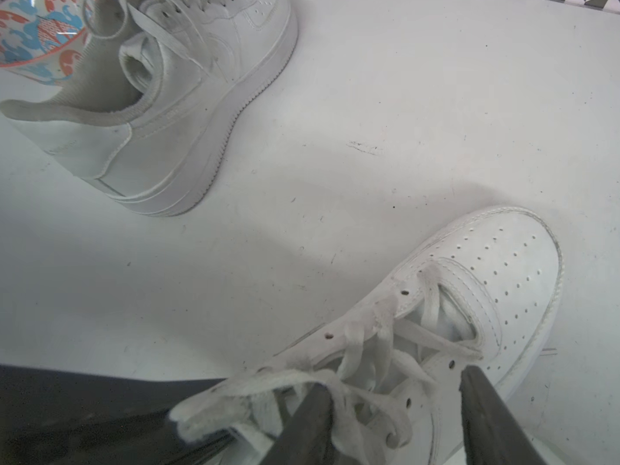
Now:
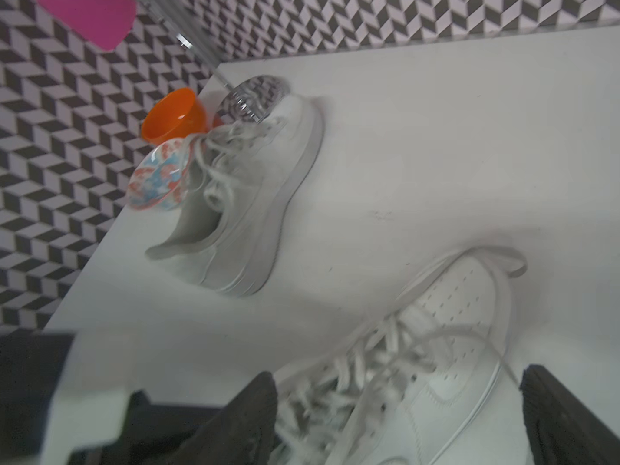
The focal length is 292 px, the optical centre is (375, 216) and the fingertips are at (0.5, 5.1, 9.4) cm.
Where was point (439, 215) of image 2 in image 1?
[433, 158]
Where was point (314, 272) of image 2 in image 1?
[271, 200]
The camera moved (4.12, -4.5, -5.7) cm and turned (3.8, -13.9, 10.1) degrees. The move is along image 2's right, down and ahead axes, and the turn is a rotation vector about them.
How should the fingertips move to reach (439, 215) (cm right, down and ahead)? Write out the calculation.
Match in image 1: (433, 158)
Lens distortion: small
With the camera's turn undone = (433, 158) rotated by (-3.8, 13.9, -10.1) degrees = (500, 158)
Shift in x = 500 − 439 = 61 px
Pixels from centre = 500 − 375 = 125 px
Depth = (focal length × move right − pixels from centre × move ahead) / shift = (292 × 4.12 − 125 × (-5.7)) / 61 = (1203.04 − (-712.5)) / 61 = 1915.54 / 61 = 31.4 cm
Right of the camera = (x − centre x) × depth / focal length = (439 − 375) × 31.4 / 292 = 6.9 cm
Down from the camera = (y − centre y) × depth / focal length = (215 − 216) × 31.4 / 292 = -0.1 cm
Offset = (right, down, depth) − fingertips = (6.9, -0.1, 31.4) − (0.5, 5.1, 9.4) = (6.4, -5.2, 22.0) cm
Would closing now pinch that exact spot? no
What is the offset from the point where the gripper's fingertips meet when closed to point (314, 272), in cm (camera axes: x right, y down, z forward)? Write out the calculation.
Match in image 1: (271, 200)
Lens distortion: small, but non-square pixels can throw off triangulation
Depth by eye ≈ 33.2 cm
Right of the camera ≈ -6.9 cm
Down from the camera ≈ 5.9 cm
Offset = (right, down, depth) − fingertips = (-6.9, 5.9, 33.2) − (0.5, 5.1, 9.4) = (-7.4, 0.8, 23.8) cm
Would closing now pinch that exact spot? no
